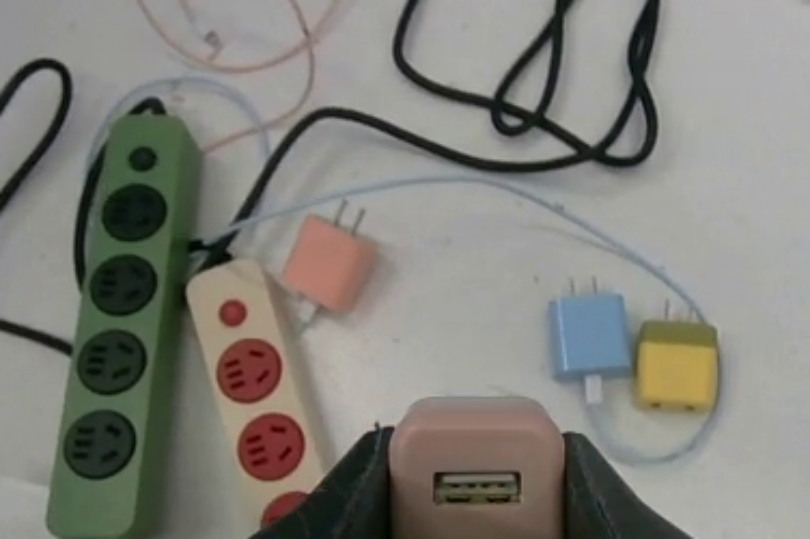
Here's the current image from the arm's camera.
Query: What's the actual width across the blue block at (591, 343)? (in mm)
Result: 42 millimetres
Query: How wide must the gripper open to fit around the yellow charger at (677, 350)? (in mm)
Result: 43 millimetres
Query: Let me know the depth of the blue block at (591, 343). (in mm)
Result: 456 millimetres
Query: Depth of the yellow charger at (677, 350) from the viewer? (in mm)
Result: 451 millimetres
